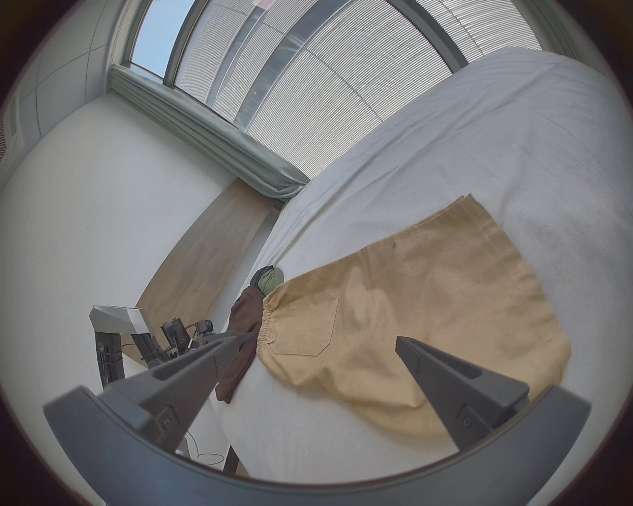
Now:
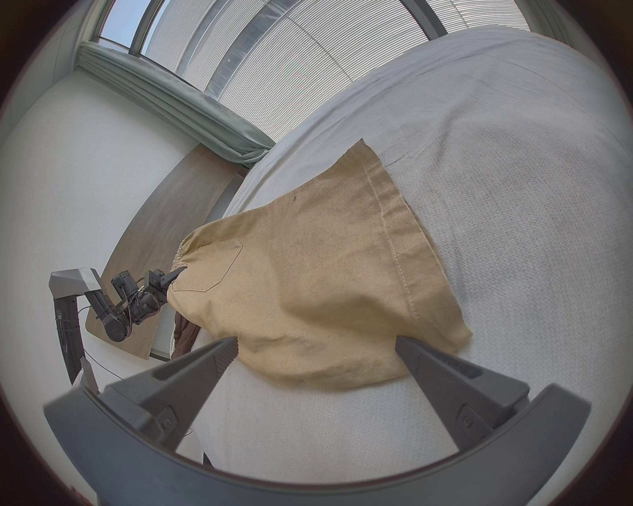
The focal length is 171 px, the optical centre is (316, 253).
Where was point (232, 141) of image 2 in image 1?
[269, 177]
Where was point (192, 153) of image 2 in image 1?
[230, 187]
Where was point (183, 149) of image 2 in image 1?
[221, 182]
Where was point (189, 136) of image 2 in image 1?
[227, 170]
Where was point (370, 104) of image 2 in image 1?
[417, 159]
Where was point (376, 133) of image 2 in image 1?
[434, 203]
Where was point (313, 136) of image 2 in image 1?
[359, 184]
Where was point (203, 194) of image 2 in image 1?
[241, 227]
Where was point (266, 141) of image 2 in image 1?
[301, 177]
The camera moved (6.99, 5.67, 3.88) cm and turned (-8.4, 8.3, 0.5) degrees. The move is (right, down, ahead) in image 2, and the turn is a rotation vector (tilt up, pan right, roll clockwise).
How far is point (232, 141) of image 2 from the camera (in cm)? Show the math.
Match in image 1: (269, 177)
Lens distortion: too large to triangulate
Depth by eye ≈ 103.6 cm
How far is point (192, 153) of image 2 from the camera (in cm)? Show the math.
Match in image 1: (230, 187)
Lens distortion: too large to triangulate
Depth by eye ≈ 96.8 cm
